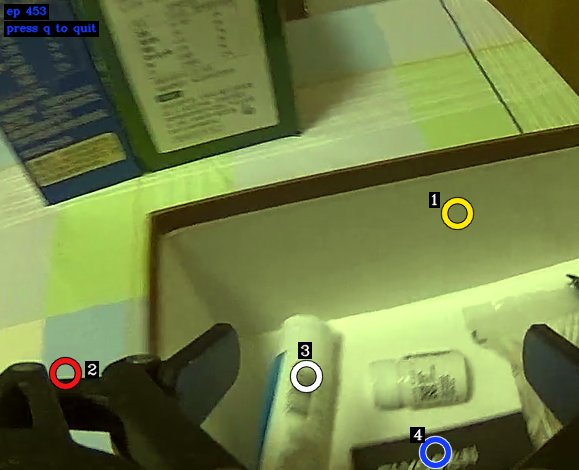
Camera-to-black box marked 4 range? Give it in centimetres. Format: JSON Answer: {"value_cm": 20.3}
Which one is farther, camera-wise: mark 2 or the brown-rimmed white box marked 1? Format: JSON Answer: {"value": "mark 2"}
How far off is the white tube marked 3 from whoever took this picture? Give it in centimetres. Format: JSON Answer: {"value_cm": 25.2}
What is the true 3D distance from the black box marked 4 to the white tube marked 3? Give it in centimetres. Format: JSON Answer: {"value_cm": 7.5}
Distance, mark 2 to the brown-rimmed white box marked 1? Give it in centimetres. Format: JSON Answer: {"value_cm": 25.2}
